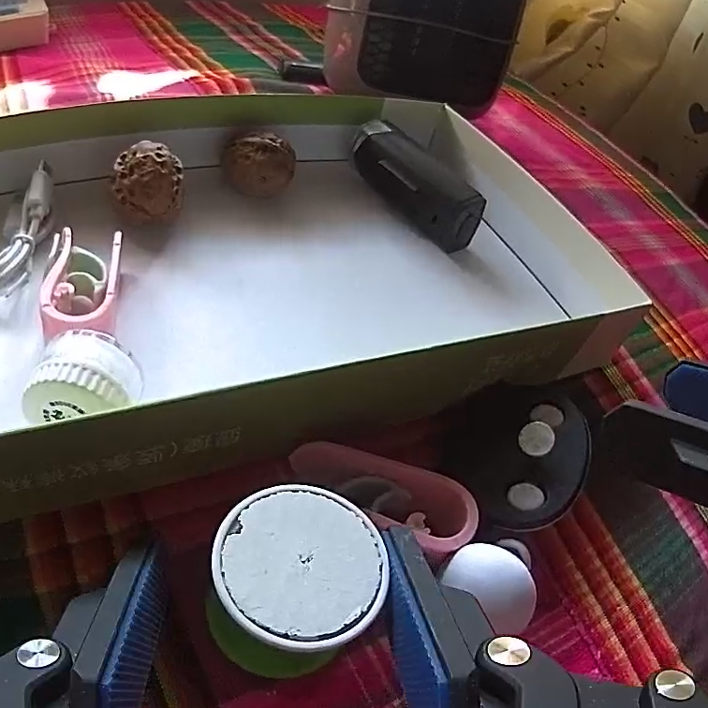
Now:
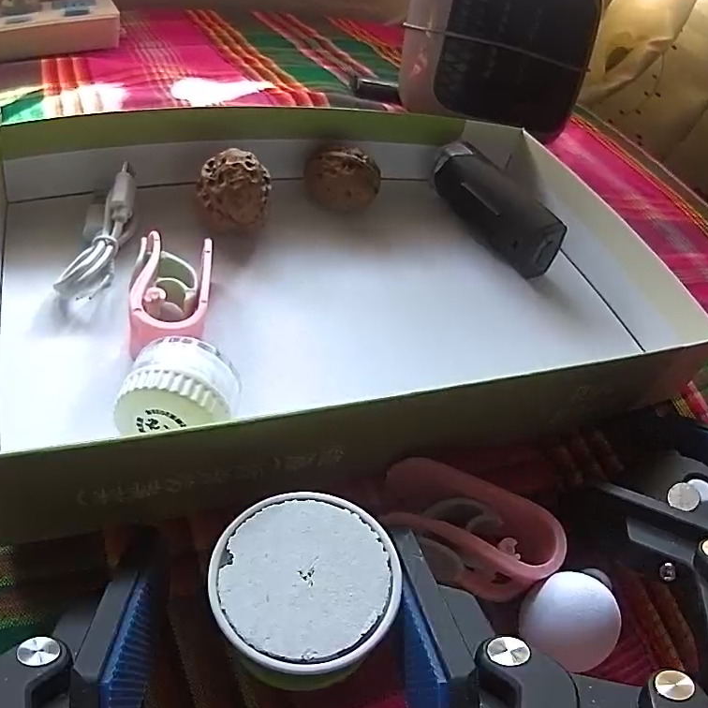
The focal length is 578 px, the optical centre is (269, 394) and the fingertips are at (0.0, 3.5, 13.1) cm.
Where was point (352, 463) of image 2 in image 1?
[252, 444]
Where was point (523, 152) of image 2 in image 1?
[446, 127]
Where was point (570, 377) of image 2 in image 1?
[481, 348]
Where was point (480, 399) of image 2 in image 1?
[375, 375]
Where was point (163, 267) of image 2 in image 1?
[74, 262]
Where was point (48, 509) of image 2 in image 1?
out of view
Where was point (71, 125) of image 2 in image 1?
out of view
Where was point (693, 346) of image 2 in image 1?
[619, 312]
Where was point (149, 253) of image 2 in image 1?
[60, 249]
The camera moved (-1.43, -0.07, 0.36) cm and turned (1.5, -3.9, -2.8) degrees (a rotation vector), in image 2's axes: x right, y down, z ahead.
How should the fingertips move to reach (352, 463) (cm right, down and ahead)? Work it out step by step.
Match in image 1: (252, 444)
Lens distortion: small
Corrected for the turn = (252, 444) rotated by (-1.5, 3.9, 2.8) degrees = (289, 459)
Disparity in x = 289 − 352 = -63 px
Pixels from centre = 289 − 269 = 20 px
Depth = (focal length × move right − pixels from centre × move ahead) / disparity = (578 × (-1.43) − 20 × 0.36) / (-63) = (-826.54 − 7.2) / (-63) = -833.74 / (-63) = 13.2 cm
Right of the camera = (x − centre x) × depth / focal length = (352 − 269) × 13.2 / 578 = 1.9 cm
Down from the camera = (y − centre y) × depth / focal length = (463 − 394) × 13.2 / 578 = 1.6 cm
From the fingertips = (right, down, depth) − fingertips = (1.9, 1.6, 13.2) − (0.0, 3.5, 13.1) = (1.9, -1.9, 0.1) cm
Would closing now pinch that exact spot? maybe
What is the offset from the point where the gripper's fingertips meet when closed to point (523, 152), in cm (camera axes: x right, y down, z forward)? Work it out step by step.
Match in image 1: (446, 127)
Lens distortion: too large to triangulate
Estimated depth ≈ 24.6 cm
Right of the camera ≈ 12.5 cm
Down from the camera ≈ -11.9 cm
From the fingertips = (right, down, depth) − fingertips = (12.5, -11.9, 24.6) − (0.0, 3.5, 13.1) = (12.5, -15.4, 11.5) cm
Would closing now pinch that exact spot? no
